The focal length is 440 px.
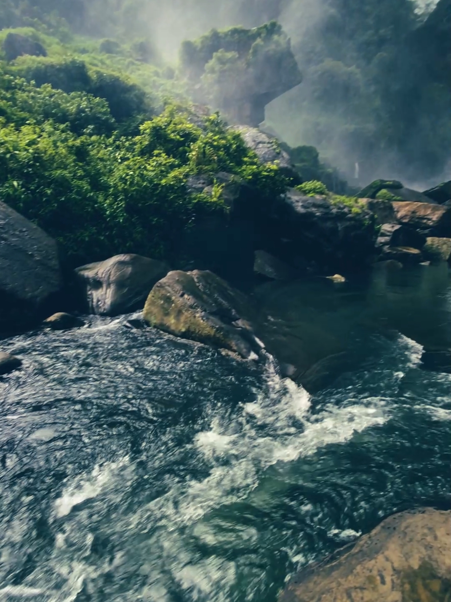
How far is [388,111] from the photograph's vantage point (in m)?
64.4

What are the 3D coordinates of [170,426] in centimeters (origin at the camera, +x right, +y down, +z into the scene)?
(-101, 230, 806)

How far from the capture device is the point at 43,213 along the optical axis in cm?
1655

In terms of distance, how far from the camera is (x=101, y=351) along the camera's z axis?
11.6 meters

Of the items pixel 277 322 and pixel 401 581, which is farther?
pixel 277 322

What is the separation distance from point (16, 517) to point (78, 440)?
182 centimetres

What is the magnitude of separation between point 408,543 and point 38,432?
6292 mm

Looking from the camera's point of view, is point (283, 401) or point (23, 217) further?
point (23, 217)

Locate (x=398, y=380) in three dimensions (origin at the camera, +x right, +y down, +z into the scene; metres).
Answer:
(3.73, 1.71, 9.45)

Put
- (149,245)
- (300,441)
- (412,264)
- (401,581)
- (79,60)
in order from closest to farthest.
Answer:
(401,581) < (300,441) < (149,245) < (412,264) < (79,60)

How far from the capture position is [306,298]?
685 inches

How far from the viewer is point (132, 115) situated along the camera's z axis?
33531 millimetres

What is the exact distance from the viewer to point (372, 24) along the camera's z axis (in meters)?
63.7

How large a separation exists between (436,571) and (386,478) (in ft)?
6.15

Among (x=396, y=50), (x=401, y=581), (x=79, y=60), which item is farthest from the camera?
(x=396, y=50)

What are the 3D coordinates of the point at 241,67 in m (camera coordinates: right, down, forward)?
(1.95, -29.21, 54.81)

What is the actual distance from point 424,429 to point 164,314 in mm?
7741

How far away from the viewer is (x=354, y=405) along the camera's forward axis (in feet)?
27.7

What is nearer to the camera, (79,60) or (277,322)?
(277,322)

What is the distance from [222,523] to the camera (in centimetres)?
566

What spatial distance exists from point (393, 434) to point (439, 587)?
3218 mm

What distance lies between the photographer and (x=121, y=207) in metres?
17.3

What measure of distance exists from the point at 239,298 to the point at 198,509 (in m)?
9.11
